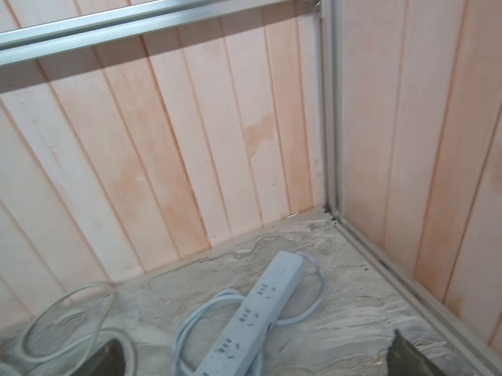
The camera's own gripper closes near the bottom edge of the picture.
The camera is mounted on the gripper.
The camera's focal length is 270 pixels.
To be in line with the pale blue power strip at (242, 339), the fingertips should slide 2.1 cm left.
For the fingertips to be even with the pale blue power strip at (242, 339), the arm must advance 16.1 cm.
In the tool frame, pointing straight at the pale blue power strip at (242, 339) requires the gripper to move down.
